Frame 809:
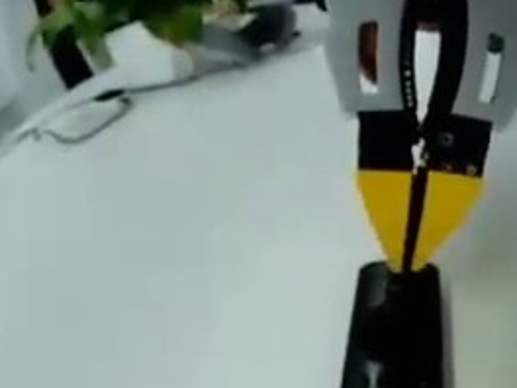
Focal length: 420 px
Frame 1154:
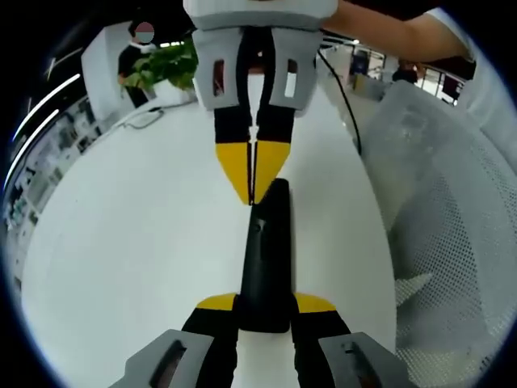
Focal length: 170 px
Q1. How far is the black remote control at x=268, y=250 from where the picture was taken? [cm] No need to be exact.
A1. 14 centimetres.

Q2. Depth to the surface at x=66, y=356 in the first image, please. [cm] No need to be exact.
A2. 21 centimetres.

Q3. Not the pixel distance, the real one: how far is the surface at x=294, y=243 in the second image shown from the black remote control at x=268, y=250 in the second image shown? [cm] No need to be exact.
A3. 3 centimetres.

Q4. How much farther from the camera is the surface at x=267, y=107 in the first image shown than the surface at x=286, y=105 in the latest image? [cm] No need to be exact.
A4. 36 centimetres.

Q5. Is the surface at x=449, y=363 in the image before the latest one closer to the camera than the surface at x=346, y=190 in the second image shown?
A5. Yes.

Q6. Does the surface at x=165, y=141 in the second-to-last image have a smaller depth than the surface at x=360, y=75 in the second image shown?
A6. Yes.

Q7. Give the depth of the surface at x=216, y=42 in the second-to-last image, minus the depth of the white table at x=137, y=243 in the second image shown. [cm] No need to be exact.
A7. 47 centimetres.

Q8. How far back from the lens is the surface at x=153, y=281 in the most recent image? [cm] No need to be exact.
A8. 13 centimetres.

